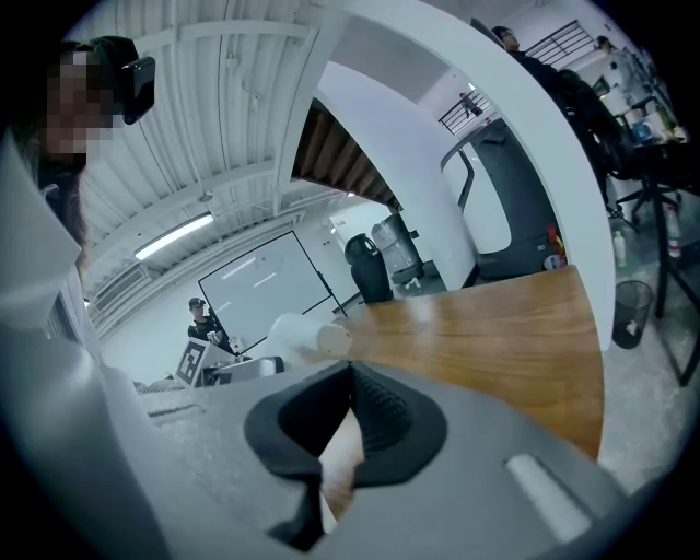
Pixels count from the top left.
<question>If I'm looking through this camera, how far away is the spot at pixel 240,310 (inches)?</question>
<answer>~43.4 inches</answer>
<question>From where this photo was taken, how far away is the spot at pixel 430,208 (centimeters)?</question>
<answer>~117.5 centimeters</answer>
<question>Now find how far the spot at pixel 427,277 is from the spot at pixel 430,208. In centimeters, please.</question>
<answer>~115.2 centimeters</answer>
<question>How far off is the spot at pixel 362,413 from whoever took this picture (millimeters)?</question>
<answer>~88 millimeters</answer>
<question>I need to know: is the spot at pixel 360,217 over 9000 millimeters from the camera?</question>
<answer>no</answer>
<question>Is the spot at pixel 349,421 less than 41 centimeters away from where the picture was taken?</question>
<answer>yes</answer>
